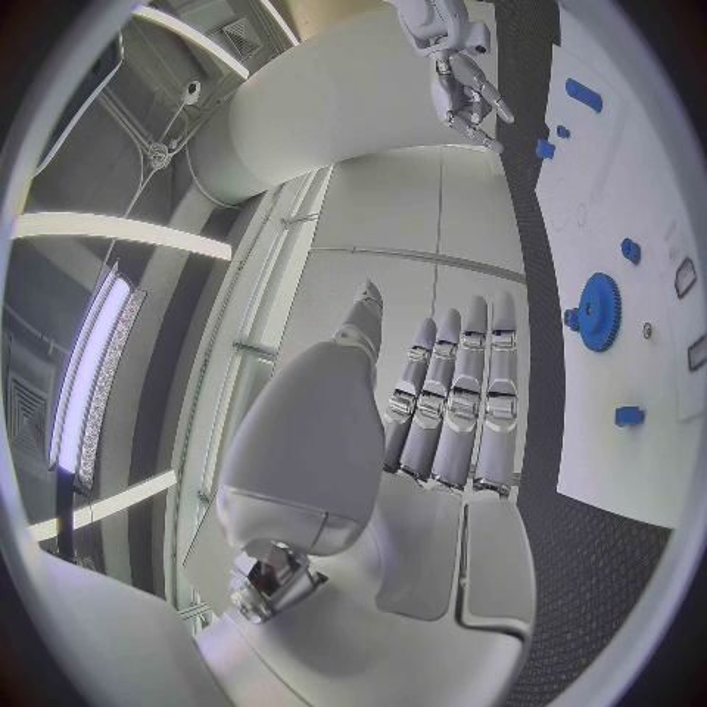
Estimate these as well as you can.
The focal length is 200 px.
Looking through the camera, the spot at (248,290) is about 1921 millimetres away.
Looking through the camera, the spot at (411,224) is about 1149 millimetres away.
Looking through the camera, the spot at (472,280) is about 974 millimetres away.
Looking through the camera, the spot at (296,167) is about 1283 millimetres away.
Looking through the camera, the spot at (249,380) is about 1760 millimetres away.
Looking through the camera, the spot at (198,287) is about 1880 millimetres away.
